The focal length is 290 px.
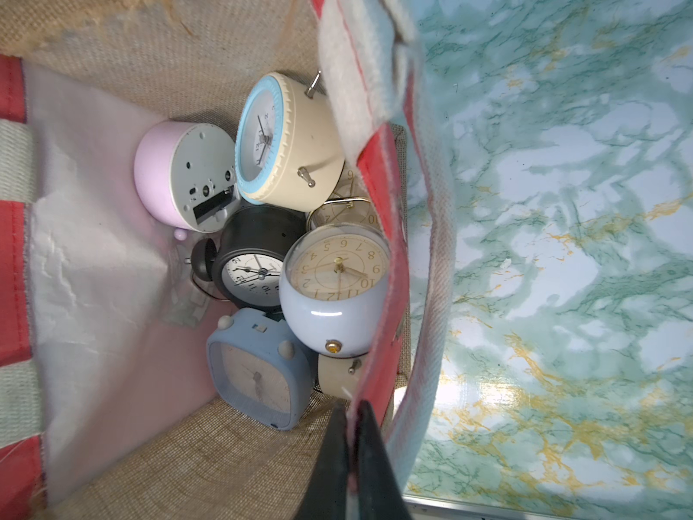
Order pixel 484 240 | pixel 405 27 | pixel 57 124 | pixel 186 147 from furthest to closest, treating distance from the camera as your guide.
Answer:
1. pixel 484 240
2. pixel 186 147
3. pixel 57 124
4. pixel 405 27

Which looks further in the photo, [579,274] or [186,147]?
[579,274]

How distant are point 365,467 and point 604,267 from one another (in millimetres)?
300

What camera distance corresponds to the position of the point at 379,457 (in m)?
0.07

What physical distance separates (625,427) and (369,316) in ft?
0.88

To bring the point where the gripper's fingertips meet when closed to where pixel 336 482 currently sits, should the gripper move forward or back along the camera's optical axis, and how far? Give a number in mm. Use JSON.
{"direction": "back", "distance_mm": 31}

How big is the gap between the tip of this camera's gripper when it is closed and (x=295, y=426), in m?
0.17

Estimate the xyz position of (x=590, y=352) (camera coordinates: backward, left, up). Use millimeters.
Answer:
(-271, -218, -77)

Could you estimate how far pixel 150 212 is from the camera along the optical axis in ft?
0.73

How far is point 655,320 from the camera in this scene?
0.26 meters

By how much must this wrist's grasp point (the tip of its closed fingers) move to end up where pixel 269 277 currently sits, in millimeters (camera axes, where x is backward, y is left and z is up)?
(-145, 61, 36)

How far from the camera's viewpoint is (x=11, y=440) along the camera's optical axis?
15.2 cm

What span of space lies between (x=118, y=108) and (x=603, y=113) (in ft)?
1.29

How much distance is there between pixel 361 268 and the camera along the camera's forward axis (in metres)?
0.19

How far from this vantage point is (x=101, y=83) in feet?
0.57

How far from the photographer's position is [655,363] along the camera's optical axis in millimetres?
260

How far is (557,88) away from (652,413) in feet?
0.92

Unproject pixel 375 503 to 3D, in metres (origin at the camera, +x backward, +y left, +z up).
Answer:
(-0.060, -0.006, -0.046)

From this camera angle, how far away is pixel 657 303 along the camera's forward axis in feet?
0.84

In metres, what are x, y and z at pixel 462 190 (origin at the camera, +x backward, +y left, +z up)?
(-0.294, -0.115, 0.065)

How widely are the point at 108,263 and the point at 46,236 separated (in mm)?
36

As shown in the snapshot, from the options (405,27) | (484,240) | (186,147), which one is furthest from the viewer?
(484,240)

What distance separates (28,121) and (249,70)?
4.93 inches

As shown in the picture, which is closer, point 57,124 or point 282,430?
point 57,124

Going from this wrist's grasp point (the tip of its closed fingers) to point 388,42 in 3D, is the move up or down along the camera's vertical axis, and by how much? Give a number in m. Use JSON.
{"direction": "up", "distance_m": 0.102}

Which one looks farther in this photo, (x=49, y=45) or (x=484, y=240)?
(x=484, y=240)

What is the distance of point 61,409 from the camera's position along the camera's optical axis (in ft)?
0.56
